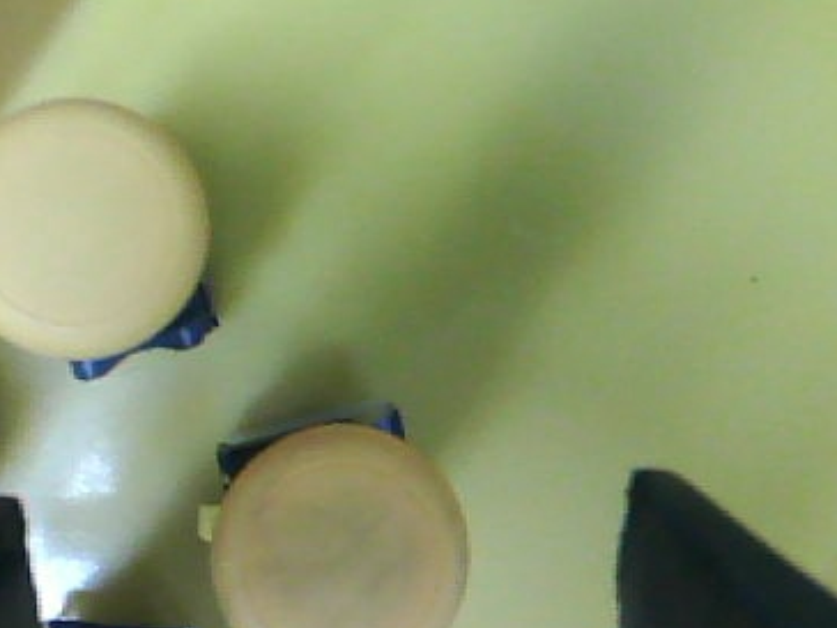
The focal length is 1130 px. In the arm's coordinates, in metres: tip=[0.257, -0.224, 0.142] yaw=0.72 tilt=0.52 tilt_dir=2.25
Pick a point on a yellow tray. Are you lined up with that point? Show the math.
Yellow tray: pixel (612, 93)
Where the gripper would land: (338, 545)
Offset right in the picture ≈ 0.064 m
Offset up in the picture ≈ 0.089 m
Picture right, in the arm's axes = (cos(yaw), sin(yaw)) = (cos(0.72), sin(0.72)) = (0.752, 0.659)
Picture up, in the arm's axes = (-sin(yaw), cos(yaw)) = (-0.659, 0.752)
Move = offset right × picture right + offset up × picture up = 0.064 × (0.752, 0.659) + 0.089 × (-0.659, 0.752) = (-0.011, 0.109) m
Goal = tip + move = (0.257, -0.224) + (-0.011, 0.109) = (0.246, -0.115) m
Distance to move = √((-0.011)² + 0.109²) = 0.110 m
Lined up (within 0.02 m)? 0.110 ≥ 0.02, so no
